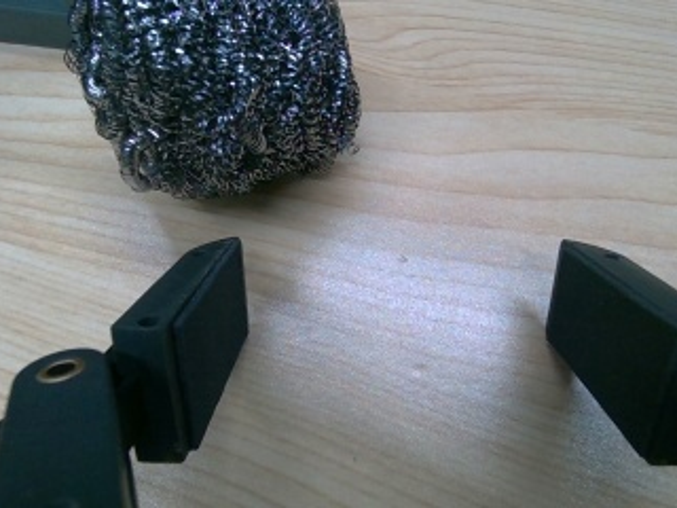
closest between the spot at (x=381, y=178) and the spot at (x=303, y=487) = the spot at (x=303, y=487)
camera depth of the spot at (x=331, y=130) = 10.7 centimetres
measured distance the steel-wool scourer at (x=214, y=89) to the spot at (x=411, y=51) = 8.7 centimetres
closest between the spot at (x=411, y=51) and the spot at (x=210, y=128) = the spot at (x=210, y=128)
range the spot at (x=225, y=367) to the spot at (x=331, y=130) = 5.7 centimetres
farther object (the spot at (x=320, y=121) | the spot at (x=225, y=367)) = the spot at (x=320, y=121)
